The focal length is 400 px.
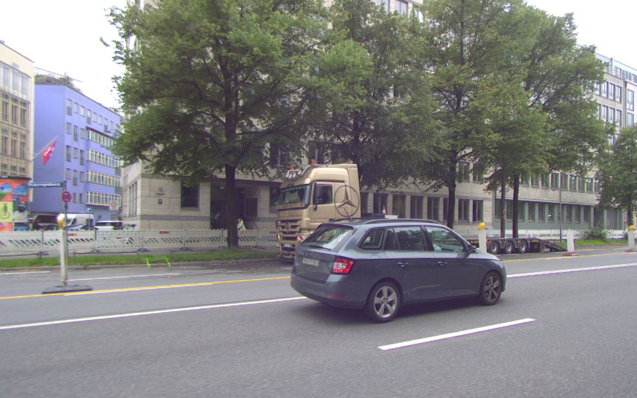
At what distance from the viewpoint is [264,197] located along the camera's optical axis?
26.9 m

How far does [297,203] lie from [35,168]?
1967 inches

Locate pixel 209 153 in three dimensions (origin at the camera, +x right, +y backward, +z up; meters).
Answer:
(-4.72, -17.43, 1.85)

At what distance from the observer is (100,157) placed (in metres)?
59.1

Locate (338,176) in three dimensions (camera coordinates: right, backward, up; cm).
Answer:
(77, -1529, 82)

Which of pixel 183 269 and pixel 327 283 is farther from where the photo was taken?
pixel 183 269

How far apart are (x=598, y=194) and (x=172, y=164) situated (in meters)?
45.9

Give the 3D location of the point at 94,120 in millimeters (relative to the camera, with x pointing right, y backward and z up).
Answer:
(-32193, -58498, 10774)

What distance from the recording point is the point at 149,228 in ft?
70.2

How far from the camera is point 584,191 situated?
1867 inches

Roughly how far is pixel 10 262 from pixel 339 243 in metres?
13.0

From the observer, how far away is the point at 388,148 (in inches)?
761

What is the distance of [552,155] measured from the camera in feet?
85.6

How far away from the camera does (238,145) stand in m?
17.5

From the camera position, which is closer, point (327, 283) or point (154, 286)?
point (327, 283)

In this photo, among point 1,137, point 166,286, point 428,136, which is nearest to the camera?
point 166,286

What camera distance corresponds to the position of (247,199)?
2930 centimetres

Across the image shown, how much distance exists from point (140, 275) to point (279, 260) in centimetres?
734

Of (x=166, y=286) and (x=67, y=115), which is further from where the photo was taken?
(x=67, y=115)

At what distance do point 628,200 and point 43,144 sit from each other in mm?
62754

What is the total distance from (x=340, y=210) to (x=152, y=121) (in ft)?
27.1

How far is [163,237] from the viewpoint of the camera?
71.2ft

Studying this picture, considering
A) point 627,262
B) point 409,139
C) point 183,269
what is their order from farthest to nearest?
point 409,139 > point 627,262 > point 183,269
